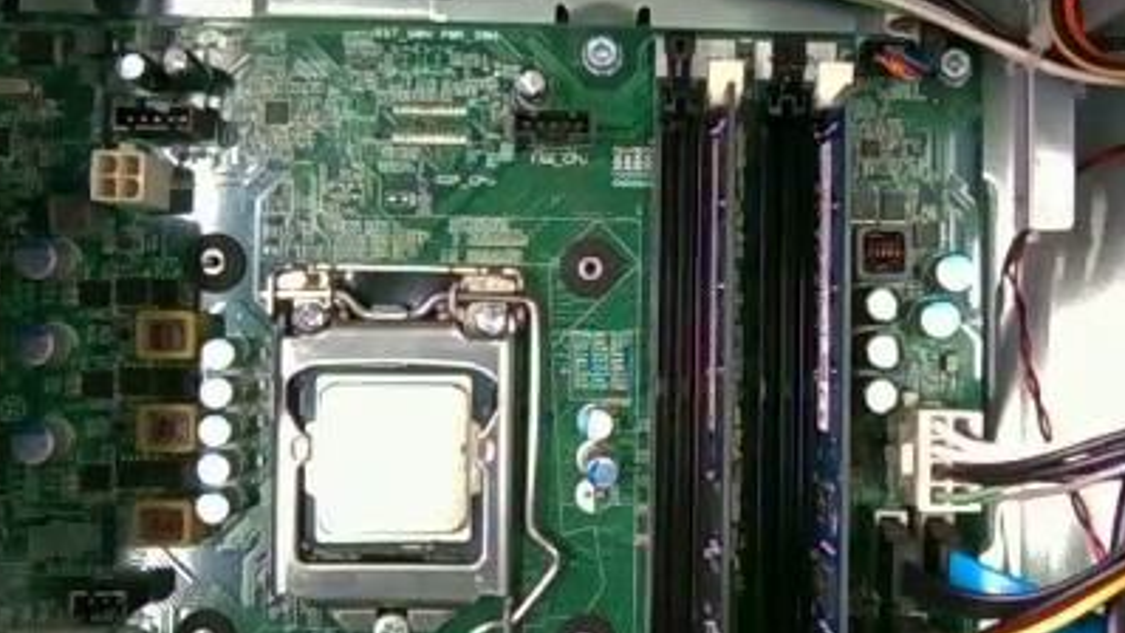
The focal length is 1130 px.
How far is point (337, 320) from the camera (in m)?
0.220
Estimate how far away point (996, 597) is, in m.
0.187
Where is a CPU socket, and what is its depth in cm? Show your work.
Location: (405, 413)
Endpoints: (401, 268), (405, 610)
Size in pixels = √((405 - 401)² + (610 - 268)²) = 342 px
Physical size ≈ 6.7 cm
Distance from the camera = focal length × physical size / size in pixels = 1130 × 6.7 / 342 = 22.1 cm
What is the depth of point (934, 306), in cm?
22.2
